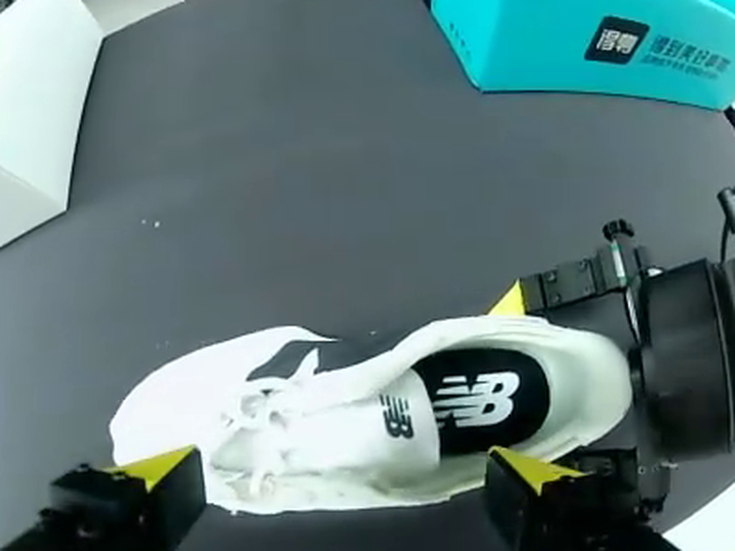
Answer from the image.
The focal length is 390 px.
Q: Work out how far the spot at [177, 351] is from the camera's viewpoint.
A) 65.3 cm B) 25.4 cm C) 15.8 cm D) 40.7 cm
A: B
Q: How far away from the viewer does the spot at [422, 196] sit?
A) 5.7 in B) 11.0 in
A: B
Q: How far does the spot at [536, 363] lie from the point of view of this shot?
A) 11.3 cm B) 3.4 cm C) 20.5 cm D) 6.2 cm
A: C
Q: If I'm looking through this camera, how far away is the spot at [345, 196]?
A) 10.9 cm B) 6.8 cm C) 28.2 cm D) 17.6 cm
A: C
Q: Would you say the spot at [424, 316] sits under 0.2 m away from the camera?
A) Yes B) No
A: B
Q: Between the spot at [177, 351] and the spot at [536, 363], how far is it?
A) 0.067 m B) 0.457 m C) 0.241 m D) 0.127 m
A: C
